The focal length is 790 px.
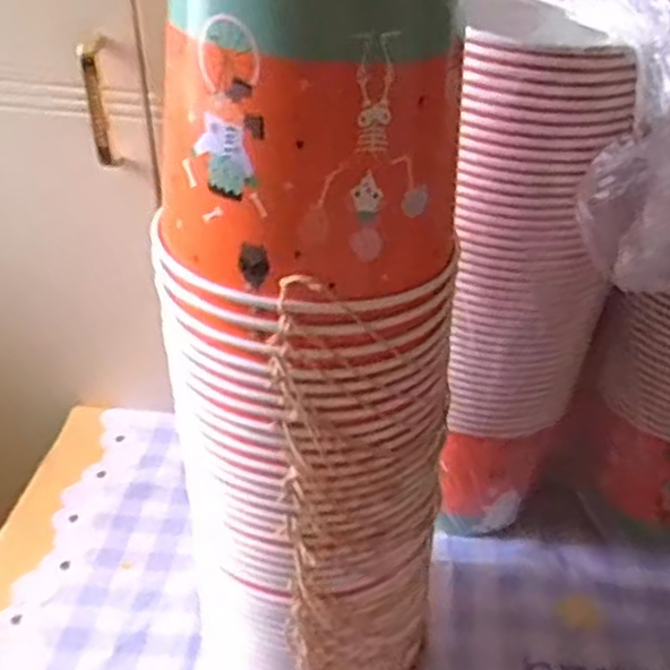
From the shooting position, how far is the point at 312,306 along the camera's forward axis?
365mm

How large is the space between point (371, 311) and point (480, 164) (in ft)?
0.574

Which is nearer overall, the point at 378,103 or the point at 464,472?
the point at 378,103

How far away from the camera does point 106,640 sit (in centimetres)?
61.3

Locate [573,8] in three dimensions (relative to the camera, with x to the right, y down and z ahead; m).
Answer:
(0.149, -0.202, 0.494)

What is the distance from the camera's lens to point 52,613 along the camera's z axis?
0.631m

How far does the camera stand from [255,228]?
0.356 meters

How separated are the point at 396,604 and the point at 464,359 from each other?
18.6 centimetres

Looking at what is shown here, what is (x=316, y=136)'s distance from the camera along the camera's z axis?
334mm

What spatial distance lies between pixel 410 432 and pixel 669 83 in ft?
0.783

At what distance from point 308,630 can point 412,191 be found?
28.6 cm

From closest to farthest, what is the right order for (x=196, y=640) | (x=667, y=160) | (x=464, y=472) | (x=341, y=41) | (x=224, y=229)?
(x=341, y=41) < (x=224, y=229) < (x=667, y=160) < (x=196, y=640) < (x=464, y=472)

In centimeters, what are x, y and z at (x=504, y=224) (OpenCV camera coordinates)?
(11.4, -7.3, 52.4)

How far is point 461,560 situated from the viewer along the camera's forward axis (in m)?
0.674

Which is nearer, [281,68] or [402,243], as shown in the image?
[281,68]

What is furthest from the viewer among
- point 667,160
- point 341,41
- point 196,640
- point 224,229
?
point 196,640

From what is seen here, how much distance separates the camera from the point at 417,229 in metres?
0.377

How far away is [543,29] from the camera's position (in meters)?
0.519

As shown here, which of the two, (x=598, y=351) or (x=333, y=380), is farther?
(x=598, y=351)

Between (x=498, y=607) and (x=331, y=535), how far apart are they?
0.887 ft

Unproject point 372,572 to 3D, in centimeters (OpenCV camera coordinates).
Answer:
(2.4, 14.7, 47.8)

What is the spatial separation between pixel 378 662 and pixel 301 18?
1.345 ft

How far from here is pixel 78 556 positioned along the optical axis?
0.690 m
